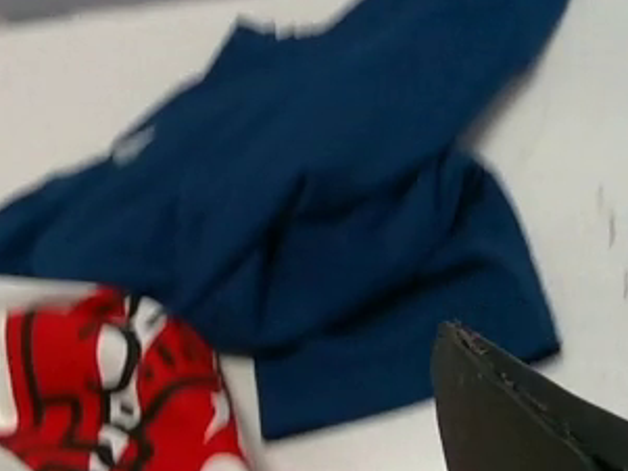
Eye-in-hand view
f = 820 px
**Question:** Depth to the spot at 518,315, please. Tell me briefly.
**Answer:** In camera coordinates, the spot at 518,315 has a depth of 40.1 cm.

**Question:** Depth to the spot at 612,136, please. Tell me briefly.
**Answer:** In camera coordinates, the spot at 612,136 has a depth of 46.7 cm.

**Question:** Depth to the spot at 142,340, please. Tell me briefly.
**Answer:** In camera coordinates, the spot at 142,340 has a depth of 40.9 cm.

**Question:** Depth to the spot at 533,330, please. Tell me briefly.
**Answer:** In camera coordinates, the spot at 533,330 has a depth of 39.6 cm.

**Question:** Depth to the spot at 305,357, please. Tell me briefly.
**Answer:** In camera coordinates, the spot at 305,357 has a depth of 43.5 cm.

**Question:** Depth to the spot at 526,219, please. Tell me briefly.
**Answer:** In camera coordinates, the spot at 526,219 has a depth of 45.1 cm.

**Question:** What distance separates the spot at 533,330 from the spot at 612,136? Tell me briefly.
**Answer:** The spot at 612,136 lies at a distance from the spot at 533,330 of about 13.7 cm.

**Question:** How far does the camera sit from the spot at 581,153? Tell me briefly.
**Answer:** The spot at 581,153 is at a depth of 46.6 cm.

